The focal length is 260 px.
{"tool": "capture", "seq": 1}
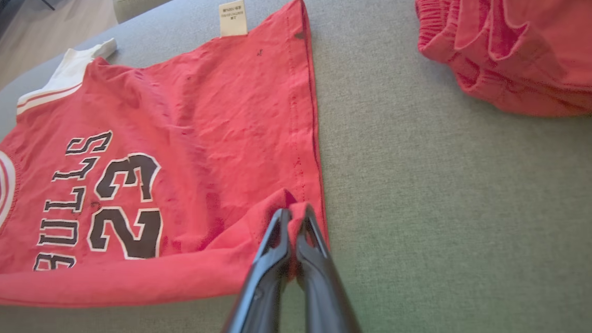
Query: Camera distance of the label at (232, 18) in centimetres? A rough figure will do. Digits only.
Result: 26
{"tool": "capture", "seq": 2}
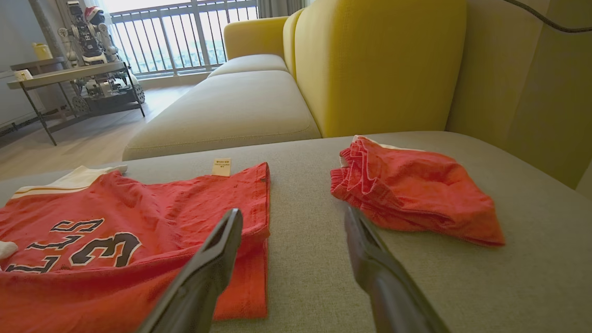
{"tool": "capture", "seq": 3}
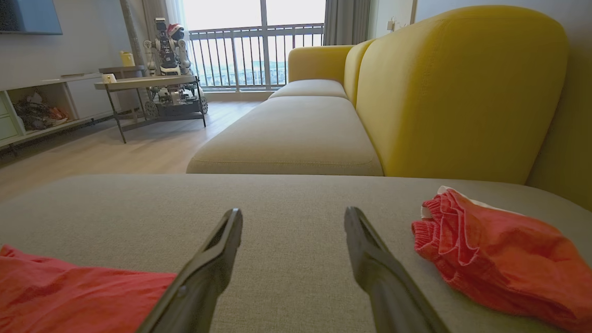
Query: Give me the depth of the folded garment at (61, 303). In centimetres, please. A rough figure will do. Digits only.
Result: 19
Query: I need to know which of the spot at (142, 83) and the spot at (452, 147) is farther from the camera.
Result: spot at (142, 83)
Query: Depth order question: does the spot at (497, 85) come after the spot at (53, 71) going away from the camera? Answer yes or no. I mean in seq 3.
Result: No
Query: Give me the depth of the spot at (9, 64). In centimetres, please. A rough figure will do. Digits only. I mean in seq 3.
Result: 192
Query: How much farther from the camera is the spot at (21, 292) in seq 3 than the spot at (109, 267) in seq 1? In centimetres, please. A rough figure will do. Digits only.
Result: 3
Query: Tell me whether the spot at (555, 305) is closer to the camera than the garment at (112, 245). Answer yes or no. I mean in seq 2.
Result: Yes
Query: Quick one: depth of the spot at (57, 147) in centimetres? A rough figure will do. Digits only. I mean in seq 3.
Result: 205
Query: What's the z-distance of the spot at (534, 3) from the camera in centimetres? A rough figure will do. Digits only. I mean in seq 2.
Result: 44
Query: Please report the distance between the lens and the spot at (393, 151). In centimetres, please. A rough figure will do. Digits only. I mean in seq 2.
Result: 35
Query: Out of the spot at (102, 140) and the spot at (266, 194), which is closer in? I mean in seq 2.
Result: spot at (266, 194)
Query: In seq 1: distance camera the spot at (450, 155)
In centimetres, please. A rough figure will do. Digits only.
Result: 17
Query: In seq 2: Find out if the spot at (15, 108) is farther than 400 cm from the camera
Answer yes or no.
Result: No
